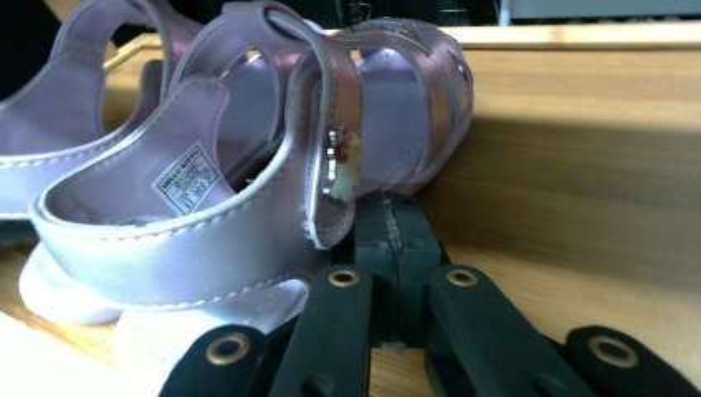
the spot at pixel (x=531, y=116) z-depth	15.7 cm
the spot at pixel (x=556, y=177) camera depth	13.1 cm
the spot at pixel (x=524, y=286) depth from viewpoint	10.4 cm
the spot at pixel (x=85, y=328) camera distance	12.0 cm
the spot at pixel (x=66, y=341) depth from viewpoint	11.8 cm
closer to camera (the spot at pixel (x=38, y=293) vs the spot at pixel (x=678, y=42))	the spot at pixel (x=38, y=293)
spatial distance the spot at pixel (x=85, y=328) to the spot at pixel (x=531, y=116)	19.1 cm
